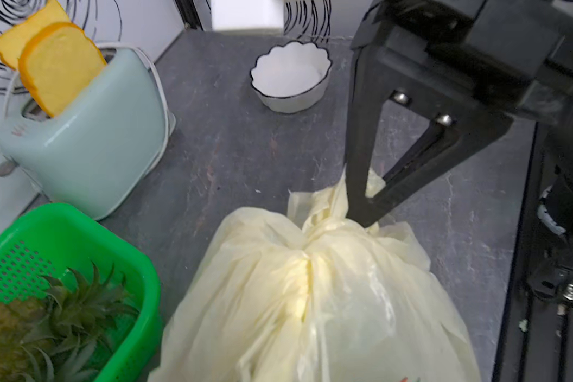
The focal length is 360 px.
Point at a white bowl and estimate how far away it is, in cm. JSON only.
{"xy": [293, 70], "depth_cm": 64.5}
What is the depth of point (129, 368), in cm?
38.7
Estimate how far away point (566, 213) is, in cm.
37.1
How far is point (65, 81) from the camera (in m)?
0.479
